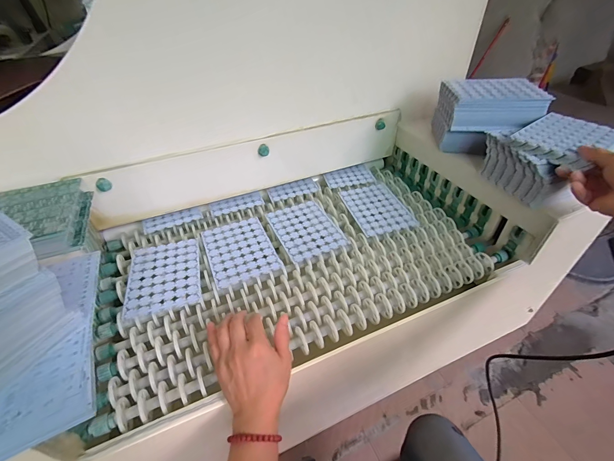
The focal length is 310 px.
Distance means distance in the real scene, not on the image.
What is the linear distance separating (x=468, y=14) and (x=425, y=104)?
0.19 m

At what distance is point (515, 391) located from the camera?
1247mm

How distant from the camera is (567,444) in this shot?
110.7 cm

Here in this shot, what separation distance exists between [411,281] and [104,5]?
616 mm

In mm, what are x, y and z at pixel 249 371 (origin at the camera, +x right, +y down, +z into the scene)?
(-67, 164, 358)

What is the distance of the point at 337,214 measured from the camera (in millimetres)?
669

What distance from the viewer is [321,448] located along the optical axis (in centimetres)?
109.3

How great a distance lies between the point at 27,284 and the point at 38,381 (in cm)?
8.9

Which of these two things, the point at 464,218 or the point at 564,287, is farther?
the point at 564,287

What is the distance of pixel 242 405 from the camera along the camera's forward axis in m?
0.36

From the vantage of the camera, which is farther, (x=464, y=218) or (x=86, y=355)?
(x=464, y=218)

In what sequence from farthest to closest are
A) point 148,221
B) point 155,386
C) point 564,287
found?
point 564,287, point 148,221, point 155,386

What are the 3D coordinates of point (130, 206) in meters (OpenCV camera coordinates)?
(-0.358, -0.050, 0.627)

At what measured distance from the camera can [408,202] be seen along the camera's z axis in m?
0.69

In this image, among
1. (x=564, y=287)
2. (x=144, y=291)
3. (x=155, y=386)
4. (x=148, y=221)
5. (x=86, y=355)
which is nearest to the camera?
(x=86, y=355)

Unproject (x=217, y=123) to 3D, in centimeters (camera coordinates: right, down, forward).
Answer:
(-19.7, -23.4, 67.3)

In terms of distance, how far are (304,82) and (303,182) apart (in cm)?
21.9

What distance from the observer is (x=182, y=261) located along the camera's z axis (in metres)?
0.55

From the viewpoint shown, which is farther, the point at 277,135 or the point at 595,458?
the point at 595,458

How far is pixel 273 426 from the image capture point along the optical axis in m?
0.35

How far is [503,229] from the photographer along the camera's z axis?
0.58m

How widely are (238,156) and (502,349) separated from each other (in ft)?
4.67

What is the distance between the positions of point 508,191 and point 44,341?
2.193 ft
